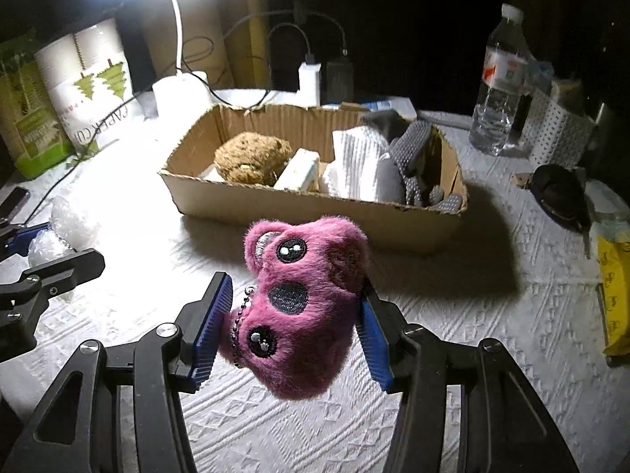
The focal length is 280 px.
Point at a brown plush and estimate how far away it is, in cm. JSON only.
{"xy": [252, 159], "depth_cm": 23.2}
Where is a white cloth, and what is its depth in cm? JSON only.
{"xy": [513, 278], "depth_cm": 19.6}
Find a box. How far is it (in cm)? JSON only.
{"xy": [391, 225], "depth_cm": 20.1}
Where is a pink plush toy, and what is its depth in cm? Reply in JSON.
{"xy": [292, 333], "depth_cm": 8.3}
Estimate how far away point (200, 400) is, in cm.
15.2
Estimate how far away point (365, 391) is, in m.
0.154
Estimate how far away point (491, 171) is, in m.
0.308
